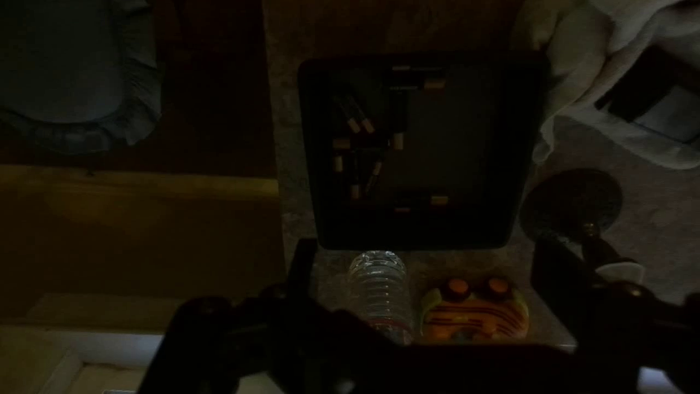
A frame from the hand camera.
Q1. Teleop here, how wide is the black tray so I can set the jaws? Give it in cm.
A1. roughly 17.2 cm

Q2. How far is the dark candle holder from me, looking through this camera? Give it in cm.
A2. roughly 37.6 cm

Q3. Estimate, in the real 3D scene, the distance from the orange toy car seen at (476, 317) to the black tray seen at (418, 235). Give it in cm.
A3. roughly 13.0 cm

Q4. Who's closer to the camera, the orange toy car or the black tray?
A4. the black tray

